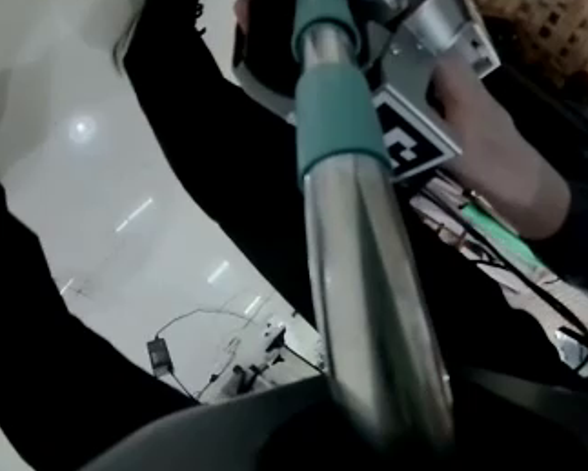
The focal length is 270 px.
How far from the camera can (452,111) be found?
14.6 cm

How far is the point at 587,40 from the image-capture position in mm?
459

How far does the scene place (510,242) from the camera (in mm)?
879

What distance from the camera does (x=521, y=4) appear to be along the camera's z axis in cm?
56.7
